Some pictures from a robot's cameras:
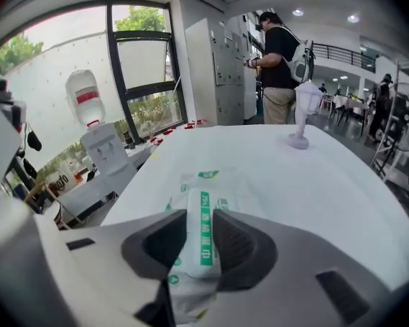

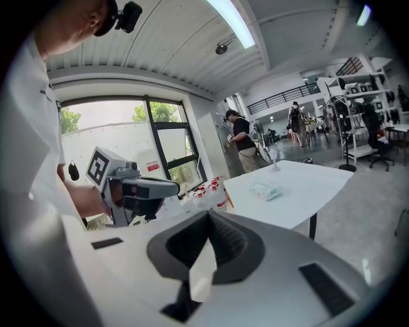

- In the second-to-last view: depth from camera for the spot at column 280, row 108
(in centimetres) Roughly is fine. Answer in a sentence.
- As far as I can tell, the spot at column 280, row 108 is 84 cm from the camera.
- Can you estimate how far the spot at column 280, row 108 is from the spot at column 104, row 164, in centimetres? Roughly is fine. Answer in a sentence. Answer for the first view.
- In the real scene, the spot at column 104, row 164 and the spot at column 280, row 108 are separated by 169 cm, point to point.
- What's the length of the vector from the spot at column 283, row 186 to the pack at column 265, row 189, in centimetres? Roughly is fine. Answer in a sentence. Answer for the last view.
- The pack at column 265, row 189 lies at a distance from the spot at column 283, row 186 of about 14 cm.
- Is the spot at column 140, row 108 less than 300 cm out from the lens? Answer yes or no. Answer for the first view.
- Yes.
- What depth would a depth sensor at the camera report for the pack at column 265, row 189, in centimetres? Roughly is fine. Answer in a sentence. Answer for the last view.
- The range from the camera to the pack at column 265, row 189 is 45 cm.
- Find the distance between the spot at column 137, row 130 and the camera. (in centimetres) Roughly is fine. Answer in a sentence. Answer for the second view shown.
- The photo places the spot at column 137, row 130 at a depth of 146 cm.
